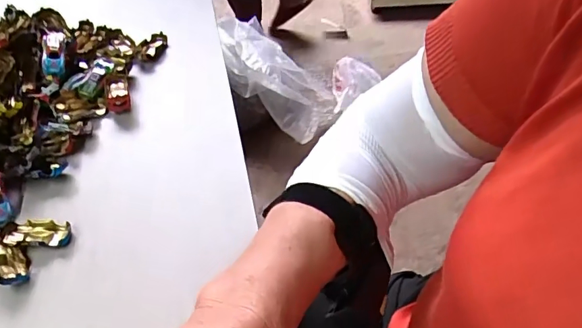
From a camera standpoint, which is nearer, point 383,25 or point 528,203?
point 528,203

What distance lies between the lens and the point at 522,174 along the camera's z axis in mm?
237

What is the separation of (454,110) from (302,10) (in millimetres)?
1852

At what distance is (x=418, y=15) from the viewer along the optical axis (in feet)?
7.619

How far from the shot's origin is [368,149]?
350mm

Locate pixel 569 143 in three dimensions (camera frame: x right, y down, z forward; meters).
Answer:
(0.121, -0.009, 0.216)

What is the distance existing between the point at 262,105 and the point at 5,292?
119.1 cm

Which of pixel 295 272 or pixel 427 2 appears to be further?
pixel 427 2

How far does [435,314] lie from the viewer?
11.63 inches

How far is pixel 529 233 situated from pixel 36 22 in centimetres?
63.4

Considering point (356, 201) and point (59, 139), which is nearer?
point (356, 201)

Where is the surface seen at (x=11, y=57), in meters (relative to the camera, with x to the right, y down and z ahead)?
(-0.352, -0.135, 0.579)

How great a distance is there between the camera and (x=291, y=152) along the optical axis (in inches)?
67.65

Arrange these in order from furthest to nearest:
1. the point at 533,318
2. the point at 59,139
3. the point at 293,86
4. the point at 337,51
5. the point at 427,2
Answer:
the point at 427,2, the point at 337,51, the point at 293,86, the point at 59,139, the point at 533,318

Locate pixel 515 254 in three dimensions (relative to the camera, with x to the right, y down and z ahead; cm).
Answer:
(10.3, 4.2, 22.7)

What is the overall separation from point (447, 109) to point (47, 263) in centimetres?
37.4

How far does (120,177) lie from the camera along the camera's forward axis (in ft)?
1.658

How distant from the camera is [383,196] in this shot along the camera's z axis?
0.343m

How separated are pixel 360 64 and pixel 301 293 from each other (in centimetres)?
142.0

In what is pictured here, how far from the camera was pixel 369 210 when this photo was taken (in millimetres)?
329

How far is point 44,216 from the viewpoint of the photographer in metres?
0.470

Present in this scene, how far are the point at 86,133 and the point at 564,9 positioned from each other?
48.6 cm

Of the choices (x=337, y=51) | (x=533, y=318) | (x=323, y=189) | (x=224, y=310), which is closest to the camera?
(x=533, y=318)
